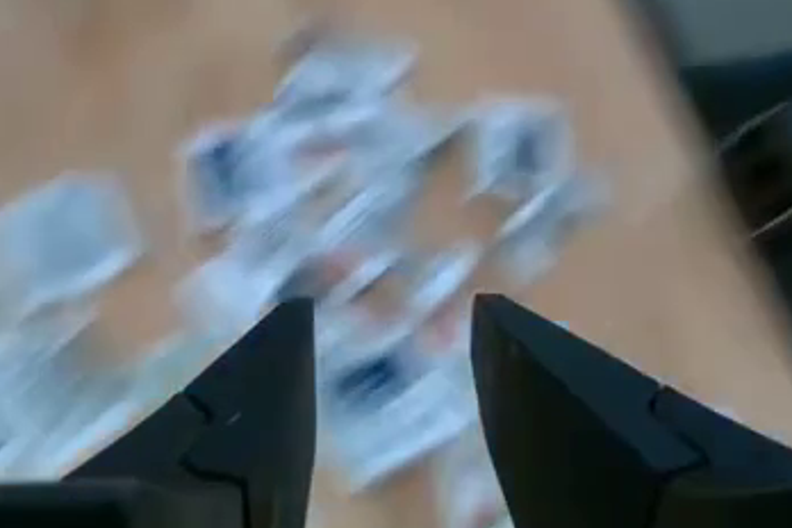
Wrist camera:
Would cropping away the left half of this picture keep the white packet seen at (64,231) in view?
no
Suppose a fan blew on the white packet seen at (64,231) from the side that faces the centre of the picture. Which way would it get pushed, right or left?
left
